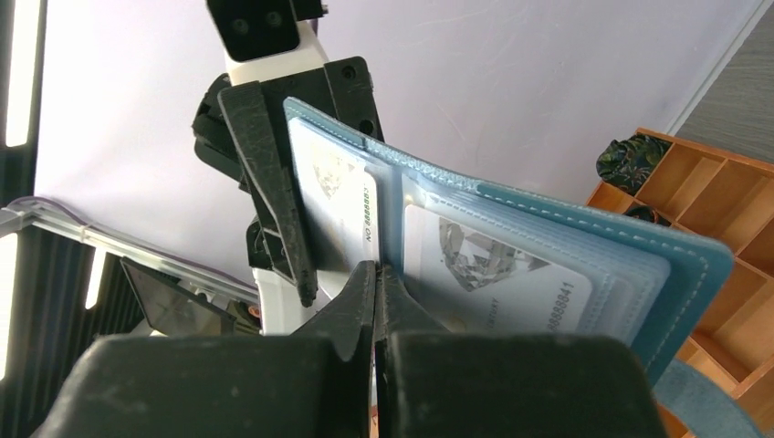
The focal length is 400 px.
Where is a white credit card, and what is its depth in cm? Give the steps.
Location: (485, 286)
Opposite edges: (404, 256), (579, 323)
Apparent size = √((579 - 404)² + (323 - 256)²) = 187 px
True size ≈ 5.5 cm
Distance = focal length · true size / apparent size = 400 · 5.5 / 187 = 11.8 cm
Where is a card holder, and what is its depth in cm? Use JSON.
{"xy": [697, 255], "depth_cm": 8.2}
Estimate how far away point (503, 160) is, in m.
0.676
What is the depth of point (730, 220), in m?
0.422
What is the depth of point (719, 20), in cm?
58.4
